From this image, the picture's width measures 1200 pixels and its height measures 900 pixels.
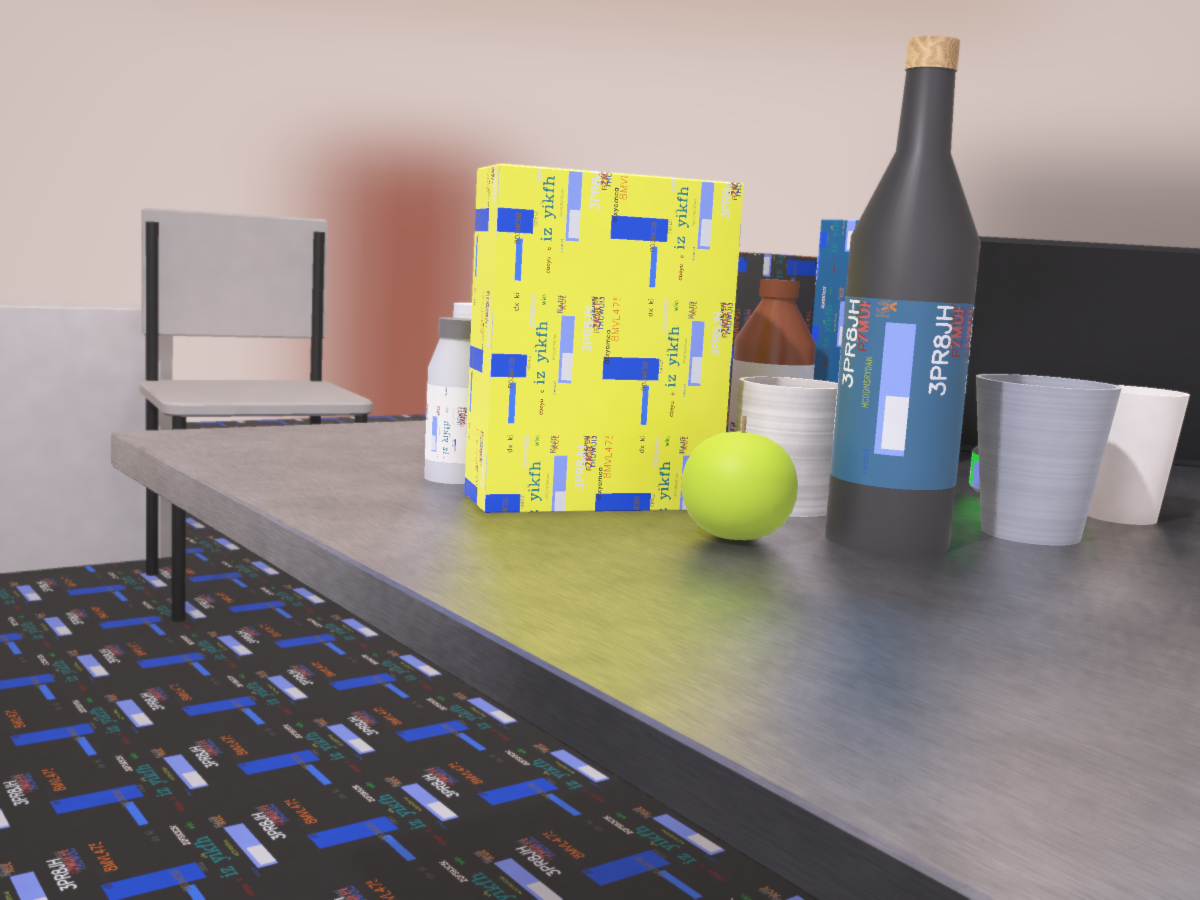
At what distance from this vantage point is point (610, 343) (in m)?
0.791

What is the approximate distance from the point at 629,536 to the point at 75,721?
1.595 metres

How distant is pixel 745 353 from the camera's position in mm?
936

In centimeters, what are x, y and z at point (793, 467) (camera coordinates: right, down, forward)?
(11.6, 1.0, 73.6)

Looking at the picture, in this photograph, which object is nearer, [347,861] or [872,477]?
[872,477]

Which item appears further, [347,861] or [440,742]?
[440,742]

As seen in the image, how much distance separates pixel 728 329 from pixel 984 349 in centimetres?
39.1

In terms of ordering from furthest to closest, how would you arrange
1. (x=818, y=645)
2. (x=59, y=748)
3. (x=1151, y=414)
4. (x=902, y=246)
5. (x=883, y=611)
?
(x=59, y=748) → (x=1151, y=414) → (x=902, y=246) → (x=883, y=611) → (x=818, y=645)

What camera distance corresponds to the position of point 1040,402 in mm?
761

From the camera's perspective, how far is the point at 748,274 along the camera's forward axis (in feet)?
3.406

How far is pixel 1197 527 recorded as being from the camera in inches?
34.28

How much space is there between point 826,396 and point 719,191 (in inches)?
6.01

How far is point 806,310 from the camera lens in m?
1.074

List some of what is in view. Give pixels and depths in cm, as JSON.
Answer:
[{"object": "cup", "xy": [1040, 454], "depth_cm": 76.9}]

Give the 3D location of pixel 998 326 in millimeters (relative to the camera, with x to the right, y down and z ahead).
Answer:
(353, -109, 1091)

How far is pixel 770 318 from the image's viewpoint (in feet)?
3.057

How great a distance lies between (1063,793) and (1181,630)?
0.243 m

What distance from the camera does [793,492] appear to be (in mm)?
730
